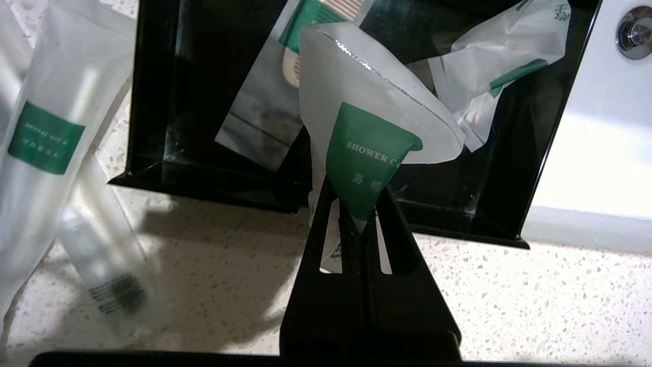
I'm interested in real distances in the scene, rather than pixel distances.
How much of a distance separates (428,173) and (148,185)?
0.157m

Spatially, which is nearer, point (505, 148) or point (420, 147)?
point (420, 147)

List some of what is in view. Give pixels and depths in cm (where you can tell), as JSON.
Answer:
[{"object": "toothbrush packet", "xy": [270, 102], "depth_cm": 18.3}, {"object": "shower cap sachet", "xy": [374, 128], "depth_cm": 9.5}, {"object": "smaller blurred clear packet", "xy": [109, 285]}, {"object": "green dental kit label", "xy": [48, 137], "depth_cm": 16.1}]

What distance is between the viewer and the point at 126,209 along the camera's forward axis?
0.196 meters

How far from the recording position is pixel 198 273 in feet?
0.689

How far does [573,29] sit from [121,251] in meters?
0.272

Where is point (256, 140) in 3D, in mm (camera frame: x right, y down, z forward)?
(-40, -25, 188)

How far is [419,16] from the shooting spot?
18.5 centimetres

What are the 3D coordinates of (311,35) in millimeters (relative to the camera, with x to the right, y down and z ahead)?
(-5, -45, 101)

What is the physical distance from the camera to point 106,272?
0.615 ft

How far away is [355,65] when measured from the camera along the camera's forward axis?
0.095 meters

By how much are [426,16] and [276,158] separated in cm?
11.6

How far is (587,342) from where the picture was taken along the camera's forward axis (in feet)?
0.856

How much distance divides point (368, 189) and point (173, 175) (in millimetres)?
113

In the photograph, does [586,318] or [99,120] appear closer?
[99,120]

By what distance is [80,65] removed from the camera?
160 mm

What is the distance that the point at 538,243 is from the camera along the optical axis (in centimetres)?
24.1

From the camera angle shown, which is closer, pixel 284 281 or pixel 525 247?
pixel 525 247
